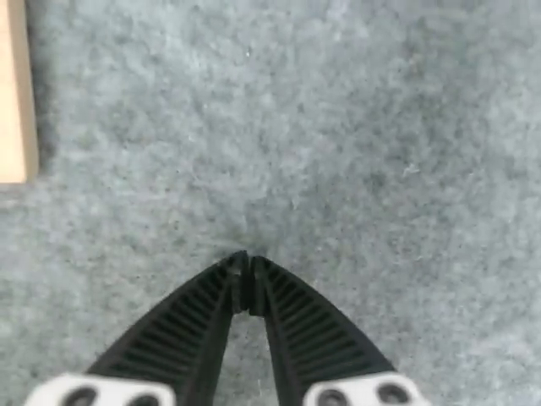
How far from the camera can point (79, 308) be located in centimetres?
11.8

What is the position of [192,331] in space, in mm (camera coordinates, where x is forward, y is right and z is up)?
(91, -17, -31)

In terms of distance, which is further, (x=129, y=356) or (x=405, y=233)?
(x=405, y=233)

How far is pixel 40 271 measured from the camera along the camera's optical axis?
0.116 meters

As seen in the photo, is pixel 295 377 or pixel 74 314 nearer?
pixel 295 377

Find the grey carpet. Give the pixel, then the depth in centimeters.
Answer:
(356, 127), 11.7 centimeters

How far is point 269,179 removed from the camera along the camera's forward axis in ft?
0.385

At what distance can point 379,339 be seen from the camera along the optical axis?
0.132 m

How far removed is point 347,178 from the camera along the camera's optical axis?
0.120m

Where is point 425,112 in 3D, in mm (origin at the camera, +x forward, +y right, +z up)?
(119, 49, 26)

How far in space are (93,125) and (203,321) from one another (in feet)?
0.207

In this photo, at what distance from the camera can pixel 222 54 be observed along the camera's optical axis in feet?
0.362

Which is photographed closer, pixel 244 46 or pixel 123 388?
pixel 123 388

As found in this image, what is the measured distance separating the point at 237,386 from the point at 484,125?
116 millimetres

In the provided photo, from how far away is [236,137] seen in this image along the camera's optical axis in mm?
114

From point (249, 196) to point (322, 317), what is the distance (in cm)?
4.2

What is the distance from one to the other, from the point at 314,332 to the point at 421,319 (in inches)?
2.32

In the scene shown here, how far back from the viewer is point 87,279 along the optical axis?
11.7cm
